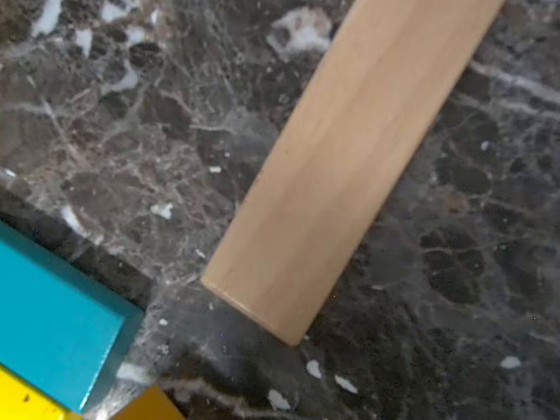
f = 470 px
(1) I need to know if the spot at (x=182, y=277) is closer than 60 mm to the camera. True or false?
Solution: False.
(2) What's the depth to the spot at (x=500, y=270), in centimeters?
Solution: Approximately 12.5 cm.
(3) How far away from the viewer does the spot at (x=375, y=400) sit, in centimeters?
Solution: Approximately 12.6 cm.
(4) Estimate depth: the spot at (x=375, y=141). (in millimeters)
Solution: Approximately 115 mm.
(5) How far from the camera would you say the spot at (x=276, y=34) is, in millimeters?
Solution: Approximately 134 mm.
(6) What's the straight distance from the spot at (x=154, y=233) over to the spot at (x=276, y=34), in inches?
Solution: Approximately 2.4 in.
